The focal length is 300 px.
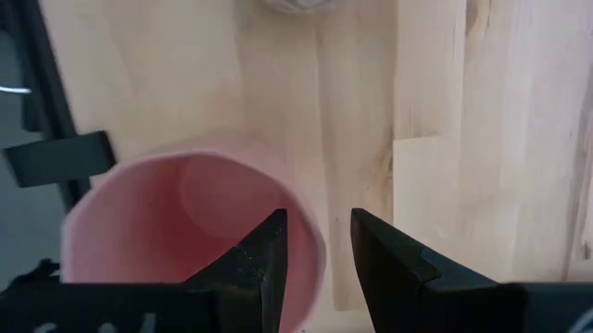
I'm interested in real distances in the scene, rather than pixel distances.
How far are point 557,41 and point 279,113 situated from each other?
175 millimetres

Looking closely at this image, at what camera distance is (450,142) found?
195 millimetres

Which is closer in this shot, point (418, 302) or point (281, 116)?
point (418, 302)

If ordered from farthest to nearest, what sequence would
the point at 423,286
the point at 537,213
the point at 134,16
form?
the point at 537,213
the point at 134,16
the point at 423,286

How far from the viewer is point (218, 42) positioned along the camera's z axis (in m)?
0.171

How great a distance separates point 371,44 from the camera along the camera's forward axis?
0.177 meters

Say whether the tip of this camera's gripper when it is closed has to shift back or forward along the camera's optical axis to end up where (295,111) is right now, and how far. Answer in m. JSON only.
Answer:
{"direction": "forward", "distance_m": 0.075}

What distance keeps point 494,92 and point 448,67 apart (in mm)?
35

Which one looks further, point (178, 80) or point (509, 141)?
point (509, 141)

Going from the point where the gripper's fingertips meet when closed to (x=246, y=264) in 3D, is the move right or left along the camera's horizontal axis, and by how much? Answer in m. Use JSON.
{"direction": "left", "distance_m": 0.021}

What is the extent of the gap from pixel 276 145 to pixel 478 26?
140 millimetres

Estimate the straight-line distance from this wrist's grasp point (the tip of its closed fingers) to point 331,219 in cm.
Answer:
9.7

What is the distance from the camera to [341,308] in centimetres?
22.2

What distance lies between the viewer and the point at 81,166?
0.177 meters

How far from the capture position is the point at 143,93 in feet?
0.576

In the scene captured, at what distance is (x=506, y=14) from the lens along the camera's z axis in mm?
177

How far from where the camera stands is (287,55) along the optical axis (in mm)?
175

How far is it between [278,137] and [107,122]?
0.102 meters

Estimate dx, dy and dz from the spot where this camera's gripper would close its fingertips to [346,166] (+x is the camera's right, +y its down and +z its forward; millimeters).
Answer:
(22, -20, 85)

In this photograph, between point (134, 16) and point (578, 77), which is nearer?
point (134, 16)

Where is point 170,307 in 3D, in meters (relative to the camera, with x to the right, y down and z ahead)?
(-0.015, 0.017, 0.036)

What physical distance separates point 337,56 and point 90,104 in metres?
0.147

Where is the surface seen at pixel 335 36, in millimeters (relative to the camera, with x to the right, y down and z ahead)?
(23, -76, 174)

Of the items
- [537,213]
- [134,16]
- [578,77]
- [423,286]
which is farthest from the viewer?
[537,213]

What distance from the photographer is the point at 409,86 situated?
0.184 meters

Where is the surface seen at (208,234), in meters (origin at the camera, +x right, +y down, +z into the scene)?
(-0.058, 0.044, 0.200)

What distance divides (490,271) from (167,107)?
0.825ft
